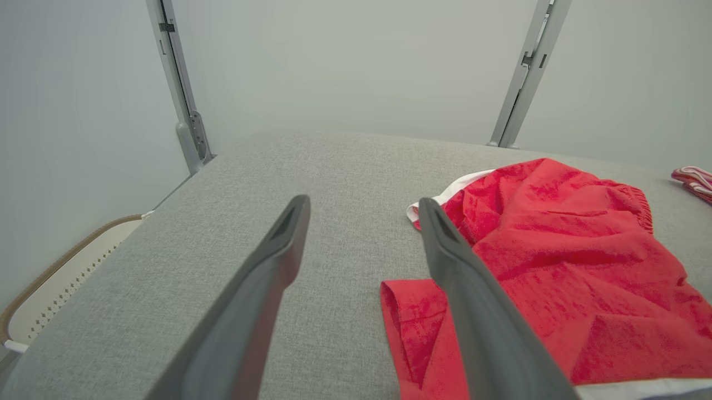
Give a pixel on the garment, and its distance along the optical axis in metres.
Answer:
[555, 261], 0.206 metres

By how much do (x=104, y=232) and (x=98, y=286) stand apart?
0.432m

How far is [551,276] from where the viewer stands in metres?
0.202

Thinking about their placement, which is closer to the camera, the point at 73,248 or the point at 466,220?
the point at 466,220

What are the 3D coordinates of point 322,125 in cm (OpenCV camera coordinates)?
(-10.1, -21.2, 88.1)

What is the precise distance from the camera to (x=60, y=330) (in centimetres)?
20.4

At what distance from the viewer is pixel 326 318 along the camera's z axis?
213 mm

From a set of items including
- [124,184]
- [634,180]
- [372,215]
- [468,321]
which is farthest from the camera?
[124,184]

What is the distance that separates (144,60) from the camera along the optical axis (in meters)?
0.633

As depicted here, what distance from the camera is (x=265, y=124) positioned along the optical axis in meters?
0.897

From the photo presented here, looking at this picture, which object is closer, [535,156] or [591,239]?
[591,239]

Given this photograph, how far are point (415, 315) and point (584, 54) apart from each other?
2.866 ft

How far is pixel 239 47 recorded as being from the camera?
0.777 metres

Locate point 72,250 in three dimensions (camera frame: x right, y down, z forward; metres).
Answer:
(-0.537, 0.113, 0.495)

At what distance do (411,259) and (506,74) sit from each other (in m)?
0.727

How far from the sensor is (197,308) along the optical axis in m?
0.216

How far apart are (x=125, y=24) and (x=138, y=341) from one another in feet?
2.291

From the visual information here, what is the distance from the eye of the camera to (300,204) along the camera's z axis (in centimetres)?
9.8
